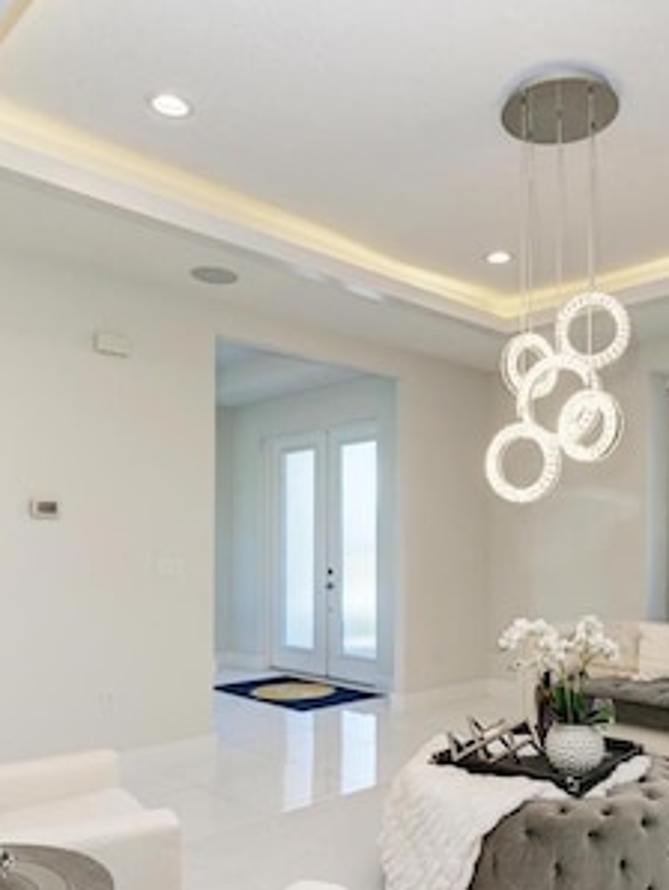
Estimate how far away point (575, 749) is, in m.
3.020
